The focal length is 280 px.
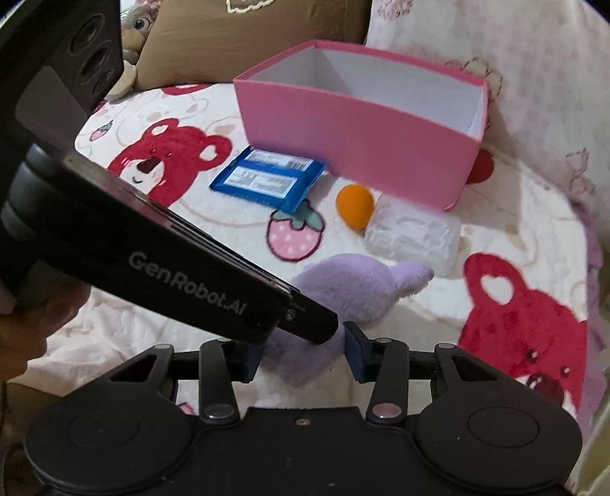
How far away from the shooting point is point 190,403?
0.198 metres

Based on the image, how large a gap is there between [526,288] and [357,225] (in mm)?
203

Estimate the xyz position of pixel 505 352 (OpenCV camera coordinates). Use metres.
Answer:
(0.191, 0.082, 0.207)

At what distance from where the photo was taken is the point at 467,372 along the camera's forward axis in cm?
7.5

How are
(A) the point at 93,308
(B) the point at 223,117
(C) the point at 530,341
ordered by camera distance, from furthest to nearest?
(B) the point at 223,117 → (A) the point at 93,308 → (C) the point at 530,341

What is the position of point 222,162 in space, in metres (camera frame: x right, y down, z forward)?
(-0.113, -0.145, 0.375)

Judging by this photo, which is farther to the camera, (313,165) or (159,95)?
(159,95)

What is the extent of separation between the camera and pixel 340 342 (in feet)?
0.443

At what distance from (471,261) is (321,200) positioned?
181mm

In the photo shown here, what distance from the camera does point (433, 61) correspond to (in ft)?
1.088

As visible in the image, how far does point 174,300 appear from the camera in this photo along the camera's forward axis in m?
0.067

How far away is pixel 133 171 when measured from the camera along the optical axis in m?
0.382

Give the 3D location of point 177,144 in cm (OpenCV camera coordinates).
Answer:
(-20.8, -20.0, 41.1)

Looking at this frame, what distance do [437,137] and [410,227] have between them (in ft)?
0.315

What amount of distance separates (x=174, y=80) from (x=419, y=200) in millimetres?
612

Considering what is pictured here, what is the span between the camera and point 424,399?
7.50 inches

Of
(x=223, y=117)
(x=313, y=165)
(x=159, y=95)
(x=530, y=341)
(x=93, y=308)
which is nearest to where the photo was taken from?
(x=530, y=341)

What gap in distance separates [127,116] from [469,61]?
0.702 metres

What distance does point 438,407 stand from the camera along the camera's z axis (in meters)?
0.055

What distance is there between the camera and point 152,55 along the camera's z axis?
46.7 centimetres

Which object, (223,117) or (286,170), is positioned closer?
(286,170)

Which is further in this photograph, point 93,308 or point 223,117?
point 223,117
